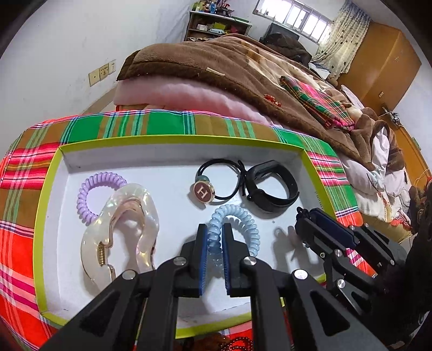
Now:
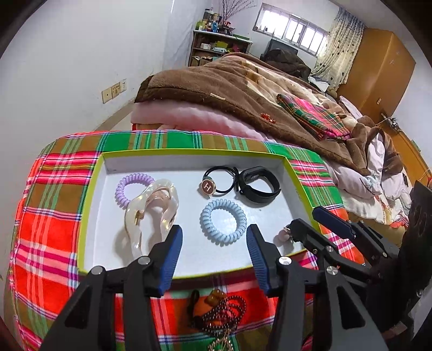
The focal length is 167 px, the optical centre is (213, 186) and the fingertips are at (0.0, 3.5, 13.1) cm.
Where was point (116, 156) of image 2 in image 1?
[78, 148]
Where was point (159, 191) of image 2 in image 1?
[129, 203]
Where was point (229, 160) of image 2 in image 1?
[231, 151]
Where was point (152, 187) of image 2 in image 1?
[115, 200]
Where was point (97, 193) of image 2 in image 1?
[54, 201]
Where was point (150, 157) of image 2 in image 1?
[124, 148]
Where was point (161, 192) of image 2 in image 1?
[132, 204]
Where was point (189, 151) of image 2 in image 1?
[178, 139]
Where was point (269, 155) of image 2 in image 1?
[281, 146]
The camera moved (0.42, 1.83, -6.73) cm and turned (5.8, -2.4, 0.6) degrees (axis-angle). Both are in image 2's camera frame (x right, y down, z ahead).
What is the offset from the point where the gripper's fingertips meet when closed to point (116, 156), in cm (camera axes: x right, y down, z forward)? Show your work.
Match in image 1: (78, 148)
Lens distortion: too large to triangulate
Estimated depth ≈ 19.2 cm
Right of the camera ≈ -12.9 cm
Down from the camera ≈ -4.0 cm
Offset = (right, down, depth) - fingertips = (-12.9, -4.0, 19.2) - (0.0, 3.5, 13.1) = (-12.9, -7.5, 6.1) cm
Is that point where the fingertips would close? no
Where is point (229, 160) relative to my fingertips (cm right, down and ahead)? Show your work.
Match in image 1: (231, 151)
Lens distortion: small
Without the rotation = (231, 151) rotated by (-5.8, 2.4, -0.6) degrees = (237, 168)
Disparity in x = 237 - 229 = 8 px, too small to triangulate
Estimated depth ≈ 24.1 cm
Right of the camera = (x - centre x) · depth / focal length = (229 - 213) · 24.1 / 167 = 2.3 cm
Down from the camera = (y - centre y) · depth / focal length = (160 - 186) · 24.1 / 167 = -3.8 cm
Offset = (right, down, depth) - fingertips = (2.3, -3.8, 24.1) - (0.0, 3.5, 13.1) = (2.3, -7.3, 11.0) cm
Is that point where the fingertips would close? no
